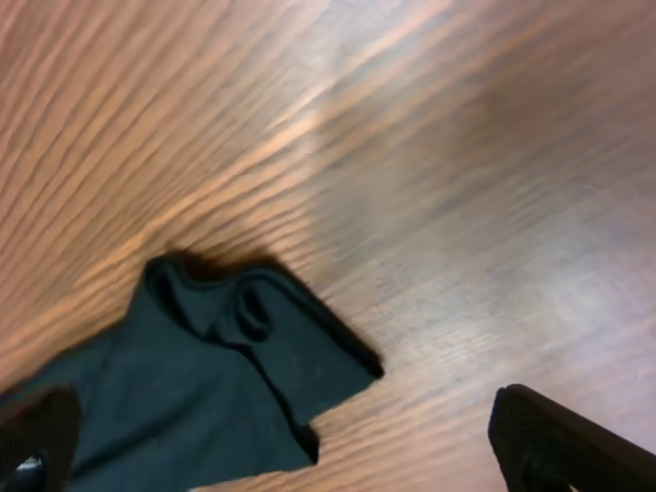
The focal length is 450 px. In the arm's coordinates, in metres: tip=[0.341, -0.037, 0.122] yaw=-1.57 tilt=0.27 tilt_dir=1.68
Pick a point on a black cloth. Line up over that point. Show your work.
Black cloth: at (204, 381)
Where the gripper would land: (360, 199)
Gap right in the picture ≈ -0.089 m
Gap up in the picture ≈ -0.132 m
Picture right, in the arm's axes = (cos(yaw), sin(yaw)) = (cos(-1.57), sin(-1.57)) = (0.001, -1.000)
Picture up, in the arm's axes = (-sin(yaw), cos(yaw)) = (1.000, 0.001)
Move = gap right * picture right + gap up * picture up = -0.089 * (0.001, -1.000) + (-0.132) * (1.000, 0.001) = (-0.132, 0.089) m
Target = tip + move = (0.341, -0.037) + (-0.132, 0.089) = (0.209, 0.052) m
Distance to move = sqrt((-0.132)^2 + 0.089^2) = 0.159 m
Lined up before moving (within 0.02 m)? 0.159 >= 0.02, so no
